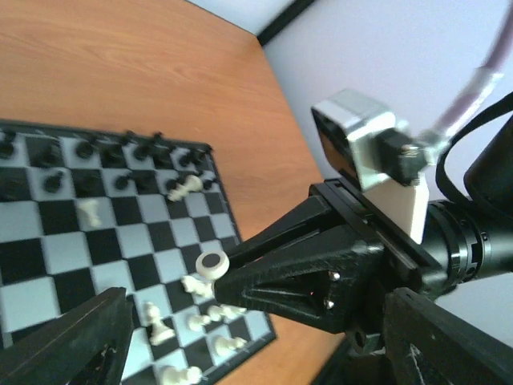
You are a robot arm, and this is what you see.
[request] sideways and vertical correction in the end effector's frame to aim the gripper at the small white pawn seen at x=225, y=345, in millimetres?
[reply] left: 32; down: 204
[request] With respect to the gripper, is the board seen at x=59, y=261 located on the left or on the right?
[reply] left
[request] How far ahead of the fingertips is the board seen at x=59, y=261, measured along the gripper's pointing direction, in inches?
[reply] 5.3
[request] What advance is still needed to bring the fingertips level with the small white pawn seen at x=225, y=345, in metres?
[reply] 0.153
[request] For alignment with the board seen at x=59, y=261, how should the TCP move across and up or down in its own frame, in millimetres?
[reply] left: 162; down: 85
